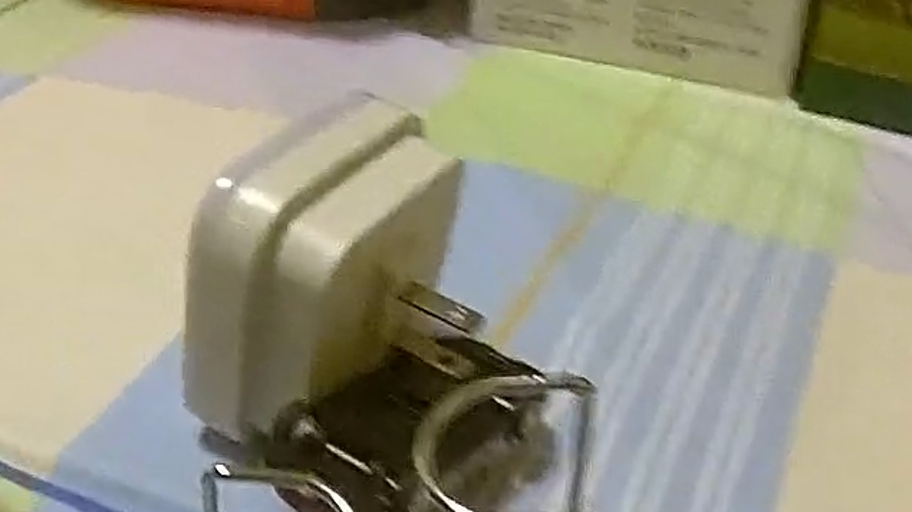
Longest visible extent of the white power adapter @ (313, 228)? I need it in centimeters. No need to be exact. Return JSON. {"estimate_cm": 8}
